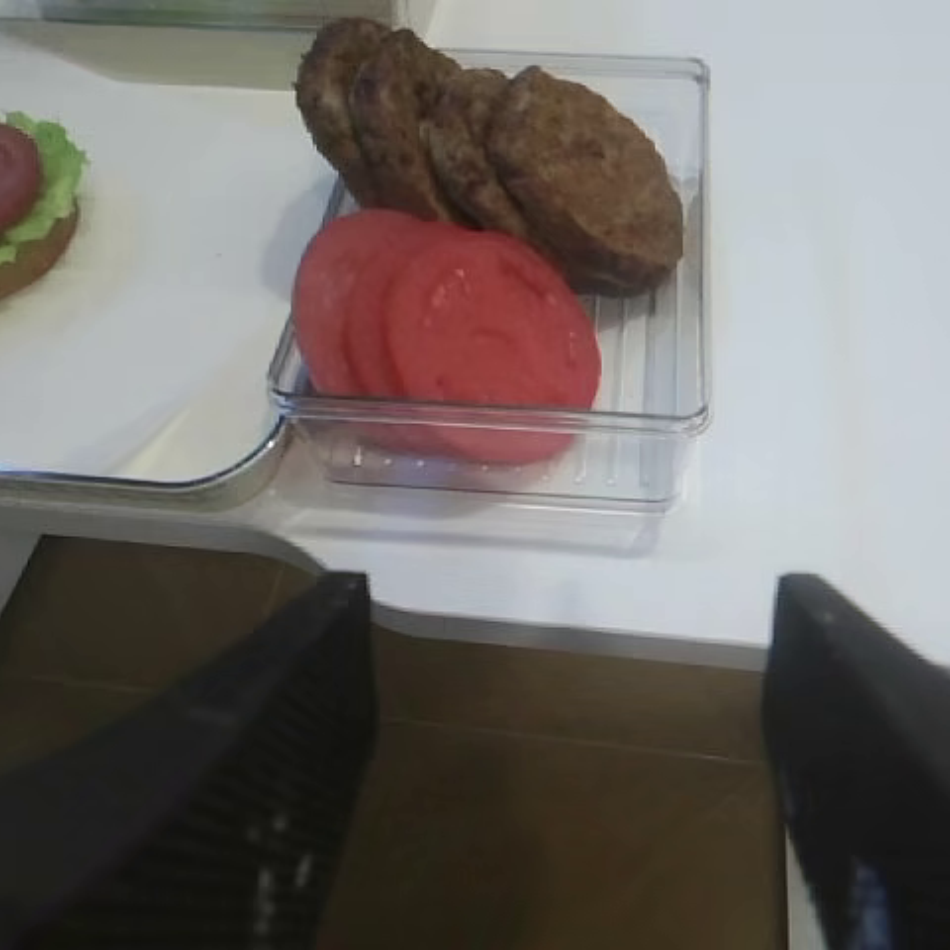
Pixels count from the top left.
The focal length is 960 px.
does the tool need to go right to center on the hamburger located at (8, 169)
nope

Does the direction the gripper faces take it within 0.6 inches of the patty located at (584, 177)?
nope

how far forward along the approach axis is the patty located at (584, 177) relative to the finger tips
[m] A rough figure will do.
roughly 0.27 metres

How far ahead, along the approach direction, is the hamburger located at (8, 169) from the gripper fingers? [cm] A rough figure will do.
roughly 29 centimetres

